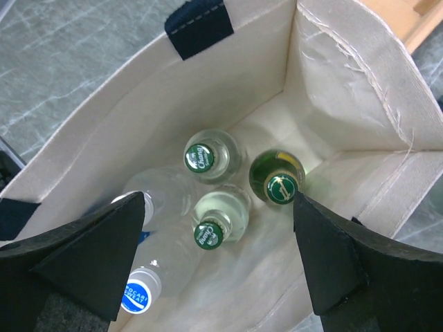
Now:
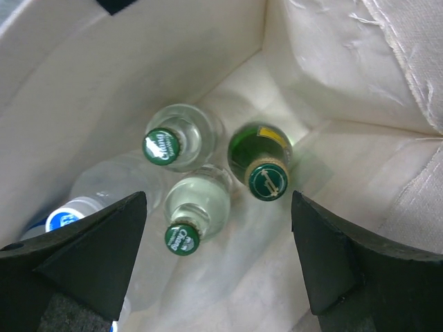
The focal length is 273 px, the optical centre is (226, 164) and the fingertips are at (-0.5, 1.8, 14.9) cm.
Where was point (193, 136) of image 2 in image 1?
[223, 155]
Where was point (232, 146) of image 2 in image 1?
[254, 168]
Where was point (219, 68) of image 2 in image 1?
[248, 103]
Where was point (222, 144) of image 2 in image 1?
[244, 168]
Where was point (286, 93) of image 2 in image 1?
[302, 128]
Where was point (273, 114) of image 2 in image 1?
[290, 145]
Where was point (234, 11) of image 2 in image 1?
[263, 60]
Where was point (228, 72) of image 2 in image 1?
[255, 107]
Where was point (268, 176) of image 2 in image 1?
[282, 183]
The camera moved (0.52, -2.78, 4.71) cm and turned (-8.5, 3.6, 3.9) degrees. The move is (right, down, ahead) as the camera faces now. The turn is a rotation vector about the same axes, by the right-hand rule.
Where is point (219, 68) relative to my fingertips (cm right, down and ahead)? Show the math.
Match in image 1: (248, 103)
Lens distortion: small, but the parallax is too slight for a reliable depth
Depth by eye ≈ 29.8 cm
Right of the camera = (x − centre x) × depth / focal length = (219 − 226) × 29.8 / 273 = -0.8 cm
Down from the camera = (y − centre y) × depth / focal length = (68 − 164) × 29.8 / 273 = -10.5 cm
Offset = (right, down, depth) − fingertips = (-0.8, -10.5, 29.8) − (-0.5, 1.8, 14.9) = (-0.3, -12.3, 14.9) cm
Between the fingers? no
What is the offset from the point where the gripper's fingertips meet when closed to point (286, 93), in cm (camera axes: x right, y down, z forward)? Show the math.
Match in image 1: (302, 128)
Lens distortion: small
Corrected for the turn = (302, 128) rotated by (8.5, -3.6, -3.9) degrees = (282, 82)
Shift in y = 82 − 93 = -11 px
Pixels from centre = 82 − 164 = -82 px
Depth = (focal length × move down − pixels from centre × move ahead) / shift = (273 × (-2.78) − (-82) × 4.71) / (-11) = (-758.94 − (-386.22)) / (-11) = -372.72 / (-11) = 33.9 cm
Right of the camera = (x − centre x) × depth / focal length = (286 − 226) × 33.9 / 273 = 7.5 cm
Down from the camera = (y − centre y) × depth / focal length = (93 − 164) × 33.9 / 273 = -8.8 cm
Offset = (right, down, depth) − fingertips = (7.5, -8.8, 33.9) − (-0.5, 1.8, 14.9) = (8.0, -10.6, 19.0) cm
Between the fingers? no
